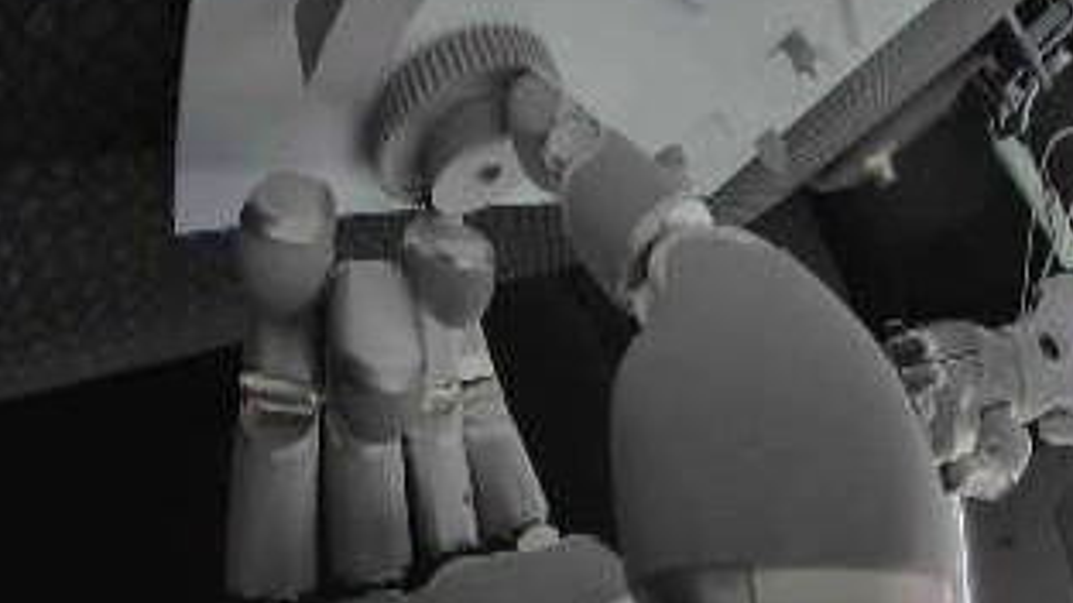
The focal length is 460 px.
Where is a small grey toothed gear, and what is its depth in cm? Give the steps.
Location: (461, 70)
Edges: (374, 162), (529, 33)
Size in pixels = √((529 − 374)² + (162 − 33)²) = 202 px
Real size ≈ 4.9 cm
Depth = focal length × real size ÷ size in pixels = 460 × 4.9 ÷ 202 = 11.2 cm
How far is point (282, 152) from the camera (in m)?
0.109
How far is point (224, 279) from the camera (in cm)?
14.2
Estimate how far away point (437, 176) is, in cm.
11.6
